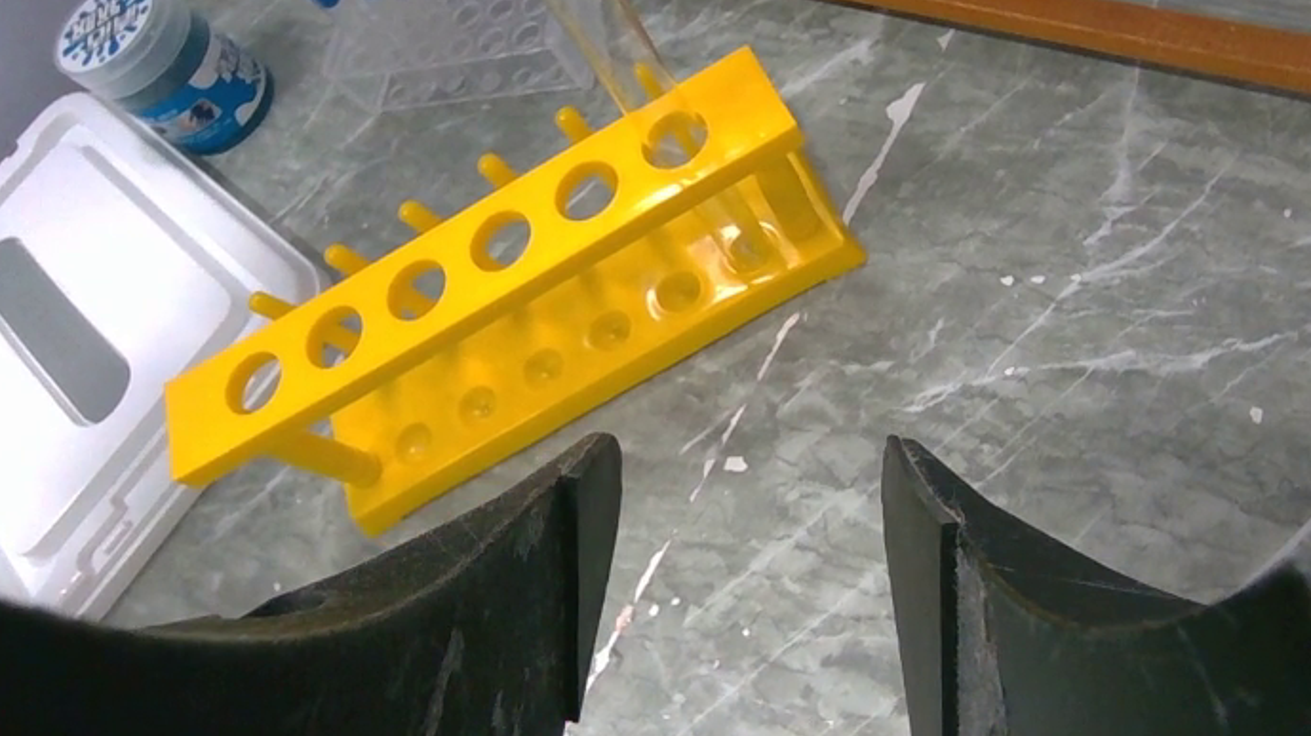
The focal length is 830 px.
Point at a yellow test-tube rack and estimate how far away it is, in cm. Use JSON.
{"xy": [411, 358], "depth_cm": 25.9}
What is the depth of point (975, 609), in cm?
8.2
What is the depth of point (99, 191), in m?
0.451
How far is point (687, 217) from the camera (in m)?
0.334
